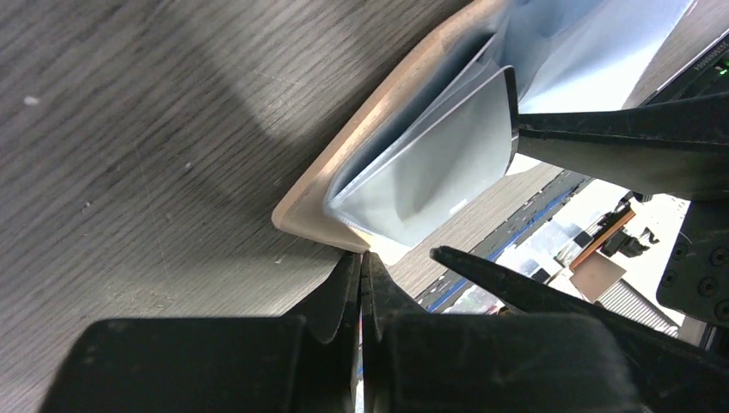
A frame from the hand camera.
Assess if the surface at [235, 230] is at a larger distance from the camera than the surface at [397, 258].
No

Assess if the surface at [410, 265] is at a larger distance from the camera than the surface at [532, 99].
Yes

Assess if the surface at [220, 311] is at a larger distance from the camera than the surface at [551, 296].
Yes

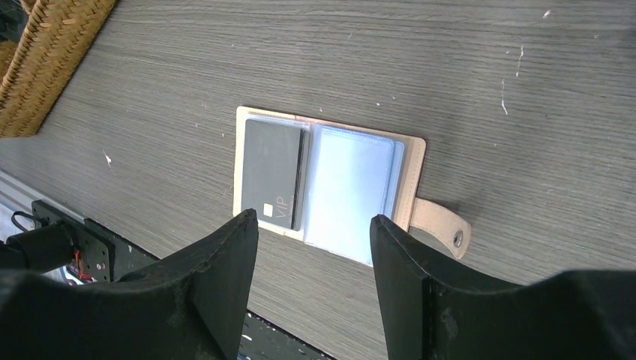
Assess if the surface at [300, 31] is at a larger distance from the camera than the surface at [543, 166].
Yes

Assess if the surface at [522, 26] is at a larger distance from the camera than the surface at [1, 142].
No

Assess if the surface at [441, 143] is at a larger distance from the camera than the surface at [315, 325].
No

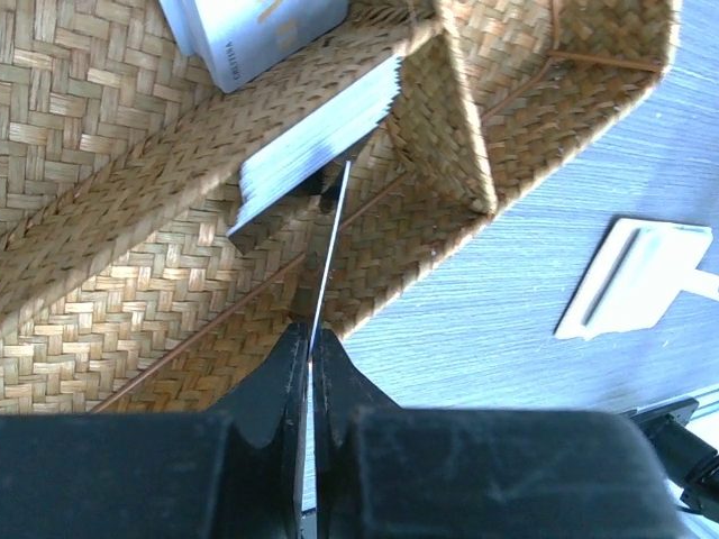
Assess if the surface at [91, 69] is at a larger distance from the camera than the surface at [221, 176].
Yes

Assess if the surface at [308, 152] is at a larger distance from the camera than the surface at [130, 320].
No

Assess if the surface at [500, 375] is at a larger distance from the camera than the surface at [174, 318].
Yes

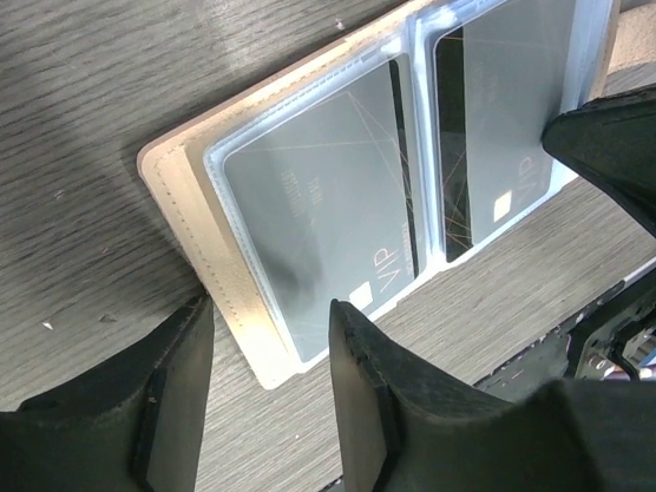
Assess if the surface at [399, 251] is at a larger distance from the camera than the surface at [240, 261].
Yes

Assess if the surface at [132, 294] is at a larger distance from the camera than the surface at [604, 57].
No

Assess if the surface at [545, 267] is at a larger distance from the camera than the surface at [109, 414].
Yes

